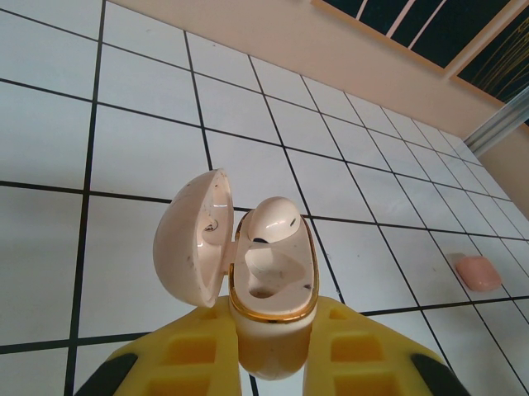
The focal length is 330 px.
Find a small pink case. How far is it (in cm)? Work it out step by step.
Position in the image: (479, 273)
Opposite edges: (467, 257), (490, 290)
Apparent span = sqrt((490 - 467)^2 + (290 - 257)^2) = 40 px
Actual span ≈ 4.6 cm
Distance = focal length * actual span / apparent span = 330 * 4.6 / 40 = 37.9 cm
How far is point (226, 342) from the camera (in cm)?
6.7
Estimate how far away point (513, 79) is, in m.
0.685
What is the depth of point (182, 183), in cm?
27.3
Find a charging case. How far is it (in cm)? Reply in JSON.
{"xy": [273, 276], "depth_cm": 8.6}
